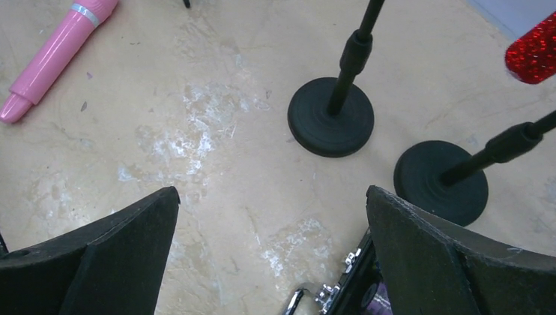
distance from camera to the spot at pixel 100,311?
8.3 cm
Let me check the distance from the spot at pixel 100,311 to the spot at pixel 109,268.
1.1 cm
Quick check: how far is the spot at pixel 17,221 from the spot at pixel 222,283?
24.1 cm
Which one is more distant from the lens: the spot at pixel 222,283 or the spot at pixel 139,31?
the spot at pixel 139,31
How far away from the viewer does the spot at pixel 109,268 sit?
8.7 cm
How far off is the spot at pixel 17,221 from whoever took this picture?
35.7 cm
between the spot at pixel 180,49 and the spot at pixel 82,259 which is further from camera
the spot at pixel 180,49
I want to know how far the spot at pixel 139,31 is from the spot at pixel 180,49.
6.8 cm
